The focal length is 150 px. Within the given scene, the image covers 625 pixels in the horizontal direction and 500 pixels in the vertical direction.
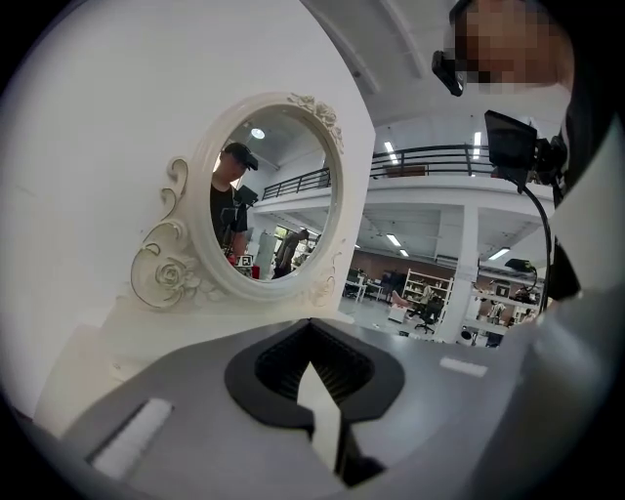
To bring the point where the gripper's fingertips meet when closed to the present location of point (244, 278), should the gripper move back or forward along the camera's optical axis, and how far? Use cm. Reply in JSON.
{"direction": "forward", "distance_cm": 24.2}

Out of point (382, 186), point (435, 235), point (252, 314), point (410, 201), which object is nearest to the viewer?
point (252, 314)

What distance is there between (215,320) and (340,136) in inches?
28.59

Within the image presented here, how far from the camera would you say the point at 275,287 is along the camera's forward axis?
420 millimetres

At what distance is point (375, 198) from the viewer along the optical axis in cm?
266.8

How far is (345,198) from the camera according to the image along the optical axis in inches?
23.53

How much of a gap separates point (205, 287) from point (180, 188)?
218 mm

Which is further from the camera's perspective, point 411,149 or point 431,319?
point 431,319

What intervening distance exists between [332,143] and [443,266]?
598.9cm

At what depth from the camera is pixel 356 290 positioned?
204.55 inches

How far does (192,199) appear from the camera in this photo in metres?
0.241

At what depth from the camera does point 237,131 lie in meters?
0.279

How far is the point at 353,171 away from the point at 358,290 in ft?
16.760

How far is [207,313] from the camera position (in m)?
0.299

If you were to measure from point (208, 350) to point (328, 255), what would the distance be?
1.740 ft

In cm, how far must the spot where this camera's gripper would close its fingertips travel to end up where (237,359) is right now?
6.8

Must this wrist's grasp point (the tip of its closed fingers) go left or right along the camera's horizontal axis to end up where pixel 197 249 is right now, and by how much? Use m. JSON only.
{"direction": "left", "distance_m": 0.238}

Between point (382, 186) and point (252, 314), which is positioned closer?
point (252, 314)

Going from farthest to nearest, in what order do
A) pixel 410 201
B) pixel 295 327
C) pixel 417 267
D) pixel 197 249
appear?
pixel 417 267 → pixel 410 201 → pixel 197 249 → pixel 295 327

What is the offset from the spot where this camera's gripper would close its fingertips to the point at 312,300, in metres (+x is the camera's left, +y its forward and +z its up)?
(-0.008, 0.449, -0.151)

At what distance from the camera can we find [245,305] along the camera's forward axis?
0.369 meters

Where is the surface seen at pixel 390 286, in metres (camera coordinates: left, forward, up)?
(-2.969, 4.920, -1.412)

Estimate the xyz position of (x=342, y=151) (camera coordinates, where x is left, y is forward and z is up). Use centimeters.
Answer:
(-13.2, 51.8, 38.2)

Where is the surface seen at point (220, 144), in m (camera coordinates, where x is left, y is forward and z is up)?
(0.190, 0.251, 0.224)

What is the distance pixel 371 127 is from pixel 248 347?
1.232 m

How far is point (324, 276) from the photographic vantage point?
582mm

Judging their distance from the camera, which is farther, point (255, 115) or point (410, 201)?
point (410, 201)
